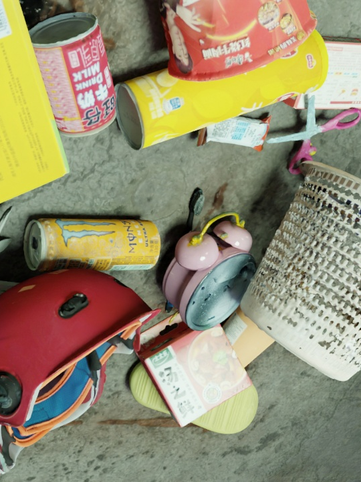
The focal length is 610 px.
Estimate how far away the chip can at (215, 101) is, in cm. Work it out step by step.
Edges: (116, 119), (326, 50)
Physical size across the view ~ 22.6 cm
Apparent size = sqrt((326 - 116)**2 + (119 - 50)**2) = 221 px
Distance from the camera = focal length * physical size / apparent size = 610 * 22.6 / 221 = 62.4 cm
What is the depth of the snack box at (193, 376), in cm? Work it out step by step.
Edges: (164, 319), (213, 409)
Physical size across the view ~ 13.6 cm
Apparent size = sqrt((213 - 164)**2 + (409 - 319)**2) = 102 px
Distance from the camera = focal length * physical size / apparent size = 610 * 13.6 / 102 = 81.3 cm
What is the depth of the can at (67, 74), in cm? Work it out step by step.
Edges: (58, 14), (95, 133)
Physical size across the view ~ 11.3 cm
Apparent size = sqrt((95 - 58)**2 + (133 - 14)**2) = 125 px
Distance from the camera = focal length * physical size / apparent size = 610 * 11.3 / 125 = 55.1 cm
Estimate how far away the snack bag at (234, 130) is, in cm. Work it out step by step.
Edges: (198, 130), (266, 137)
Physical size across the view ~ 7.7 cm
Apparent size = sqrt((266 - 198)**2 + (137 - 130)**2) = 68 px
Distance from the camera = focal length * physical size / apparent size = 610 * 7.7 / 68 = 69.1 cm
